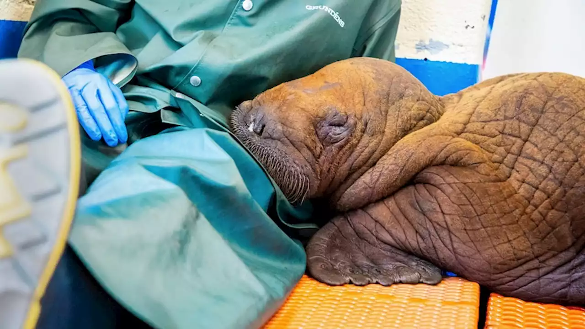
At what distance from the camera does the blue latex glove appear in feet? Round it. Spell it out.
five feet
